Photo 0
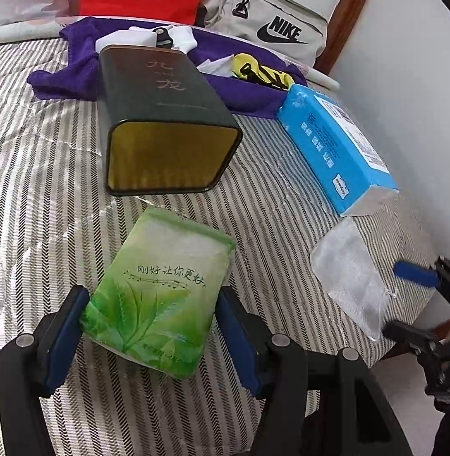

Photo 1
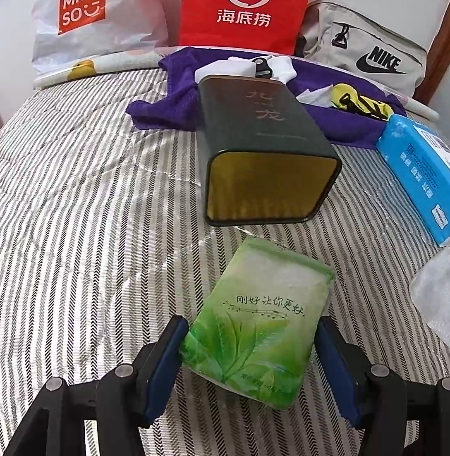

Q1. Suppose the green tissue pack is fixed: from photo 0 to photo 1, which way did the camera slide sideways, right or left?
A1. left

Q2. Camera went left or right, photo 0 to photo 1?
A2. left

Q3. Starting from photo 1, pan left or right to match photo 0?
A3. right

